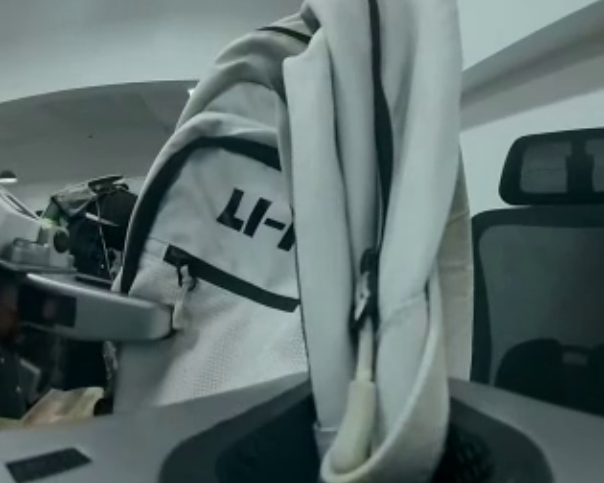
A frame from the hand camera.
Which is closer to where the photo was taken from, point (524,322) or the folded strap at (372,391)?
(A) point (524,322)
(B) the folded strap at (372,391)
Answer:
B
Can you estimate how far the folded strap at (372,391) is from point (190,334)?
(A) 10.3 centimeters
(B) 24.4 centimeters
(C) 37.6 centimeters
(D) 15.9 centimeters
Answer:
D
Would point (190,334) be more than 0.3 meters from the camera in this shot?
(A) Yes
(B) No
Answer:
B
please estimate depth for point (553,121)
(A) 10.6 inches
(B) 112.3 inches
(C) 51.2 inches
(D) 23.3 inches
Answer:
D
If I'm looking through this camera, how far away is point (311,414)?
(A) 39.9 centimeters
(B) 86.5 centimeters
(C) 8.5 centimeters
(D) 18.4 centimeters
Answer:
C
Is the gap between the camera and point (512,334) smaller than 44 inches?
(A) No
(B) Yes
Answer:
B
